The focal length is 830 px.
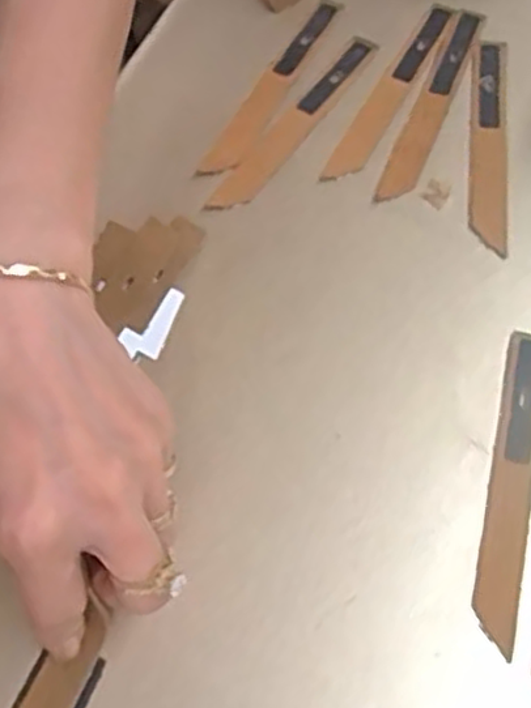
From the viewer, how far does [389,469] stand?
1.067 feet

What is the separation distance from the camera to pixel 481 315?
347 millimetres

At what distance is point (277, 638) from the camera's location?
0.302m

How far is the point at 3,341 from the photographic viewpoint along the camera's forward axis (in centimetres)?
26.0

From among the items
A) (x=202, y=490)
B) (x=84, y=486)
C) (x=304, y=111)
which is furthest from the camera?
(x=304, y=111)

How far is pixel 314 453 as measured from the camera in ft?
1.083

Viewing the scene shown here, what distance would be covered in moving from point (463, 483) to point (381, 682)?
0.078 meters

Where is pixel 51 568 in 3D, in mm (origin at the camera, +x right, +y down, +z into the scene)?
(-62, 62, 254)

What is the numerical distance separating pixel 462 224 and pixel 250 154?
10.5cm

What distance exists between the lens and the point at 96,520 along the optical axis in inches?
9.80

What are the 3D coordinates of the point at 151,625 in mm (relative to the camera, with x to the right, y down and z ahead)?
(-39, 95, 305)

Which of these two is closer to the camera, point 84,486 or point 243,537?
point 84,486

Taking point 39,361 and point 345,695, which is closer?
point 39,361

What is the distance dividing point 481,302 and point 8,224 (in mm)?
193

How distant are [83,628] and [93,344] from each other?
10.2 cm

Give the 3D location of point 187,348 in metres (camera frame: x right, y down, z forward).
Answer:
(-0.031, -0.003, 0.351)

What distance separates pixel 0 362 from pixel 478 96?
0.263m

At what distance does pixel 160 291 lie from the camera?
0.359 m

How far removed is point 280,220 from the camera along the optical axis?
372mm

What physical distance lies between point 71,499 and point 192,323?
0.126 metres

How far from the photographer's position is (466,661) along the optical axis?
0.295m

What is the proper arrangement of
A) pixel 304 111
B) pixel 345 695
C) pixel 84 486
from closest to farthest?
pixel 84 486
pixel 345 695
pixel 304 111
